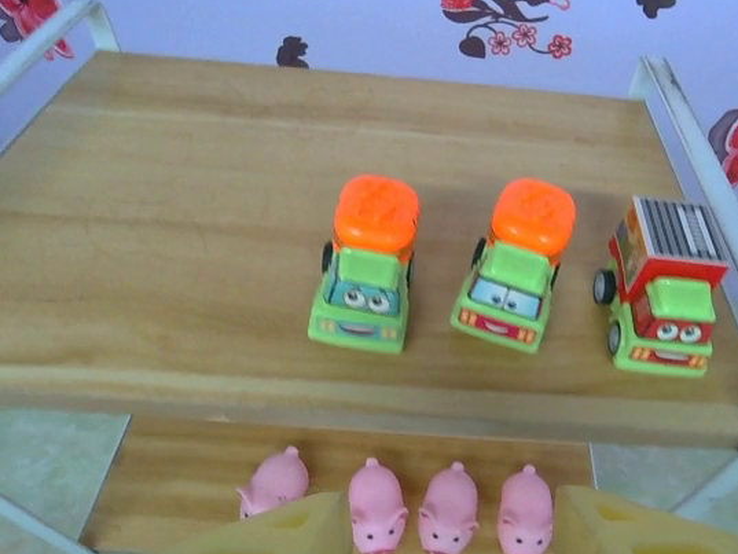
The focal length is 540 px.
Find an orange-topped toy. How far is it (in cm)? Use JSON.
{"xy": [502, 307], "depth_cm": 16.6}
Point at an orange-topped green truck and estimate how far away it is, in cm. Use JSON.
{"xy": [362, 297], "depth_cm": 15.7}
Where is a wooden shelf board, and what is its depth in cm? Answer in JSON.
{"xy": [172, 187], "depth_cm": 21.3}
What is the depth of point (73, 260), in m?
0.185
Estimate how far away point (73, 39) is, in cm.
53.3
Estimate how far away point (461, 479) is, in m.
0.301
